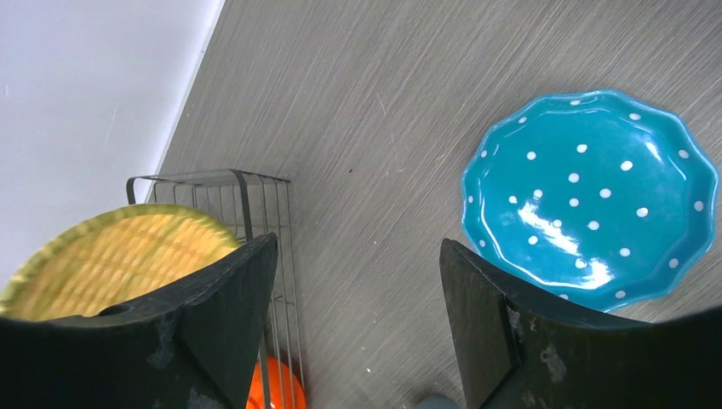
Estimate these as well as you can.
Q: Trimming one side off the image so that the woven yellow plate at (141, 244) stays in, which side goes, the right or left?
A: right
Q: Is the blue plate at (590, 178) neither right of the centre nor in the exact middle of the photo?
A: no
